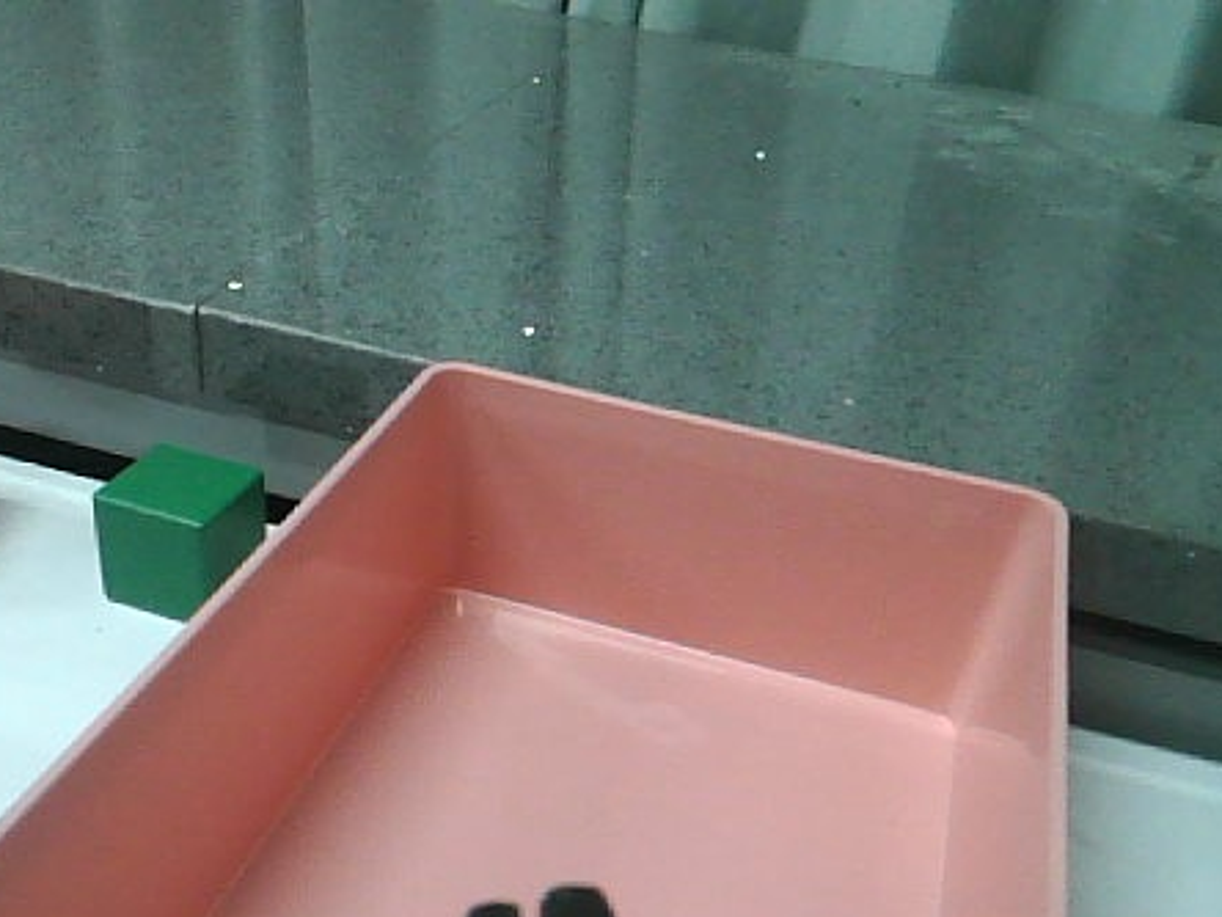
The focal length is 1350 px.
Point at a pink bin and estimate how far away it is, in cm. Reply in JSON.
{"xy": [727, 676], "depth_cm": 54.0}
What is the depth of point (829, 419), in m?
0.532
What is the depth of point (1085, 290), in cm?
67.8
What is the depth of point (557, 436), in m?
0.514
